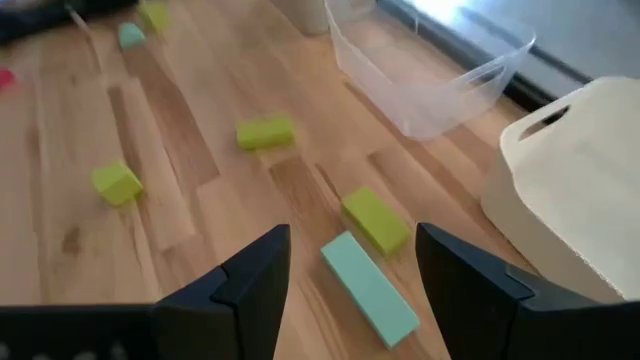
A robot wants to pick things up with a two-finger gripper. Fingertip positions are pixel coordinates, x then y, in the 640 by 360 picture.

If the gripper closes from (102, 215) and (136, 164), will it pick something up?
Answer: Yes

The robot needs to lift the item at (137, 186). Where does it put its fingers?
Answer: [[99, 206], [144, 170]]

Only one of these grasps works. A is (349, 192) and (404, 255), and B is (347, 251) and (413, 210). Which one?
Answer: A

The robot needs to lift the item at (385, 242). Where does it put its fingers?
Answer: [[343, 192], [411, 255]]

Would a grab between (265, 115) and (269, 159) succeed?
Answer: Yes

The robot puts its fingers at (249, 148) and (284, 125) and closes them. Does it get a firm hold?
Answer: No

